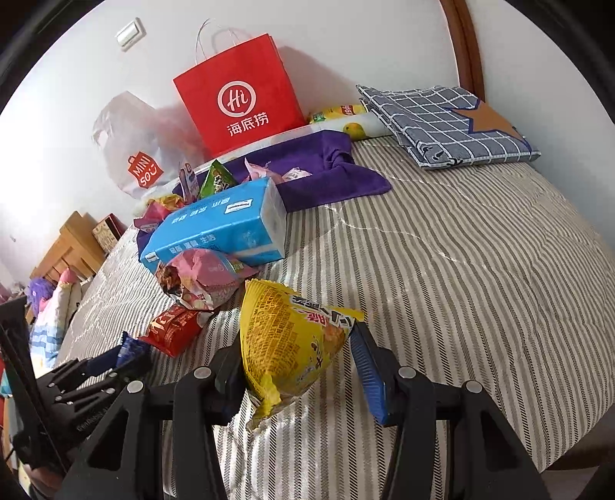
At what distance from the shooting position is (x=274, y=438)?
0.120 metres

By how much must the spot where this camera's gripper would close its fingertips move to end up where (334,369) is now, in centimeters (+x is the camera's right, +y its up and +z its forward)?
(1.9, -3.0, 1.3)

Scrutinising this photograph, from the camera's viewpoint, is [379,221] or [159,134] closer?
[379,221]

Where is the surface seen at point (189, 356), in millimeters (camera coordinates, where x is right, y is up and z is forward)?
(-101, -78, 180)

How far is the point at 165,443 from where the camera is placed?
0.124 m

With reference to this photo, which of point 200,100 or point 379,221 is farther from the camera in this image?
point 200,100

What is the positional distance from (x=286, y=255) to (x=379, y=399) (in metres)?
0.178

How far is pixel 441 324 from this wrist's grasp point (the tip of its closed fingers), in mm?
93

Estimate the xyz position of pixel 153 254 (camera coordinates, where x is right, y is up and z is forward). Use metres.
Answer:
(-0.161, 0.013, 0.216)

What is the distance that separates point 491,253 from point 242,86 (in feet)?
1.662

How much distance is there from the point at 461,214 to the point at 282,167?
30.6cm

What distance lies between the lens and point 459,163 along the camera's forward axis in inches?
9.71

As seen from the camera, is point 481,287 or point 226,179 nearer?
point 481,287

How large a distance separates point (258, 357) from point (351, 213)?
20.5 centimetres

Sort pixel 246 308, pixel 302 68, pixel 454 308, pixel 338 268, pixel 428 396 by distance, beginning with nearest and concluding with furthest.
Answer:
pixel 428 396 < pixel 246 308 < pixel 454 308 < pixel 338 268 < pixel 302 68

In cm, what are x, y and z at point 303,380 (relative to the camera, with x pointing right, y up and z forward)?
(0.0, -4.7, 9.0)

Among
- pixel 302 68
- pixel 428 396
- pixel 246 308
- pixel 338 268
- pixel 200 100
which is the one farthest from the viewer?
pixel 302 68

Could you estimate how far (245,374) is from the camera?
85 mm

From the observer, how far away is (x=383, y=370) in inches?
3.06

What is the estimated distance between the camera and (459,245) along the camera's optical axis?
177 mm

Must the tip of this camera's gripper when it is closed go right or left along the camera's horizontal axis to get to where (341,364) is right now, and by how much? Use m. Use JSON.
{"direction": "right", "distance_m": 0.024}

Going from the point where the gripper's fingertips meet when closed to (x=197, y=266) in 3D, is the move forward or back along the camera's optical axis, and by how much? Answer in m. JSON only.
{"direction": "forward", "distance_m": 0.041}

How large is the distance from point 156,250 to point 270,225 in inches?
5.00

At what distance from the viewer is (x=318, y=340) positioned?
3.85 inches

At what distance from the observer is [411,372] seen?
0.074 meters

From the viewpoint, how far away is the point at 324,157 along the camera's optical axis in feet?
1.119

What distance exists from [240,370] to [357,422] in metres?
0.082
